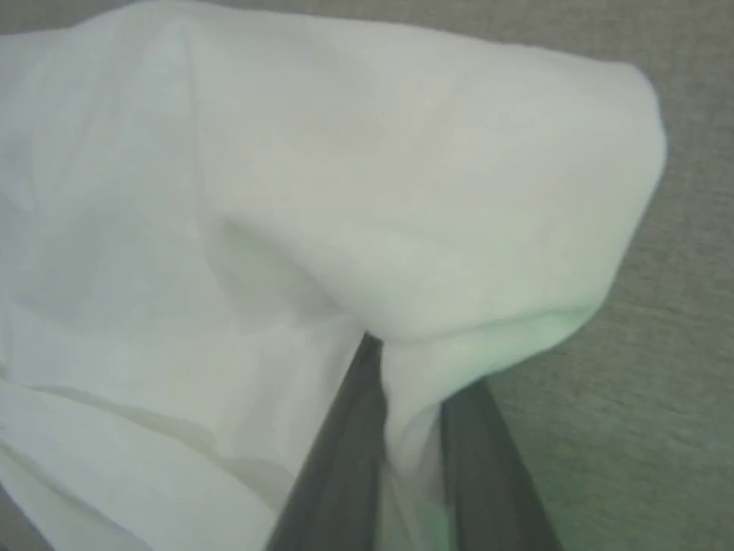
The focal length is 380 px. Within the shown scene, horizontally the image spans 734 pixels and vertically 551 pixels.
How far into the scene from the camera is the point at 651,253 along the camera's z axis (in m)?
0.083

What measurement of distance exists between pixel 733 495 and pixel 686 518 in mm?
11

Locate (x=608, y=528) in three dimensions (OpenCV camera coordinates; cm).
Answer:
(5.6, 5.9, 8.1)

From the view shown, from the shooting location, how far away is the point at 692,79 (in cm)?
8.4

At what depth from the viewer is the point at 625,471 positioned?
0.081 m

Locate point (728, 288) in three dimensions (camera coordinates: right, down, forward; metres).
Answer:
(0.081, 0.003, 0.076)

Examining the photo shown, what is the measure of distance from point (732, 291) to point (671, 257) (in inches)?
0.57

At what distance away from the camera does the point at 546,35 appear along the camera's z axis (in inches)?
3.85

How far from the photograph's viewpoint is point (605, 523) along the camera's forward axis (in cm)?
8.1

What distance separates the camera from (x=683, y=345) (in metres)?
0.079

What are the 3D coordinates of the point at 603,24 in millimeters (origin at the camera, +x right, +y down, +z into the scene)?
(63, -67, 93)

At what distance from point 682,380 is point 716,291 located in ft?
0.072

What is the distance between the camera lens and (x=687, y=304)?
3.12 inches

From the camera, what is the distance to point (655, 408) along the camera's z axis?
0.080 m

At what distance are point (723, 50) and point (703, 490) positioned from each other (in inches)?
4.12

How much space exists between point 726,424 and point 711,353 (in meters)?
0.016

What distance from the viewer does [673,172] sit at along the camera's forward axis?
83 mm
